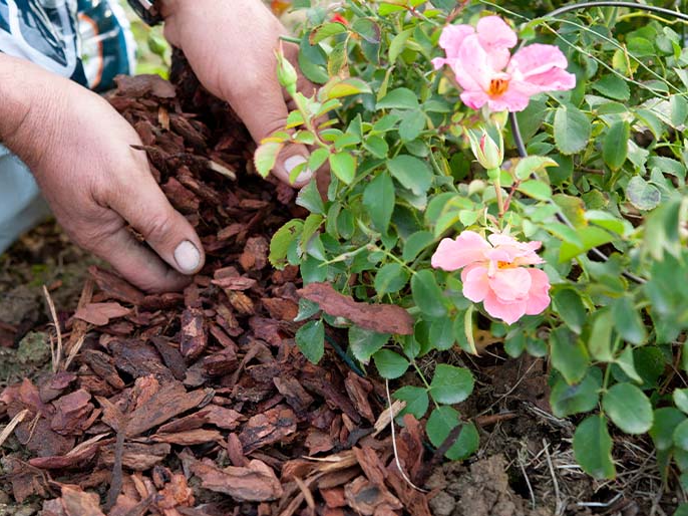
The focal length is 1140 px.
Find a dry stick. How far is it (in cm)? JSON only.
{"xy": [393, 439], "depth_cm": 74.7}
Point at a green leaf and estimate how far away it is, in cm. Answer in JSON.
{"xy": [594, 448], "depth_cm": 67.6}
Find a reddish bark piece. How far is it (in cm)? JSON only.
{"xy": [359, 310], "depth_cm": 73.7}
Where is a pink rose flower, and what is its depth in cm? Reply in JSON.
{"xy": [500, 67], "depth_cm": 66.8}
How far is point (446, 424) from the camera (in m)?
0.743
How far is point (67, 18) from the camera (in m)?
1.052
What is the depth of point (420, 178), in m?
0.700
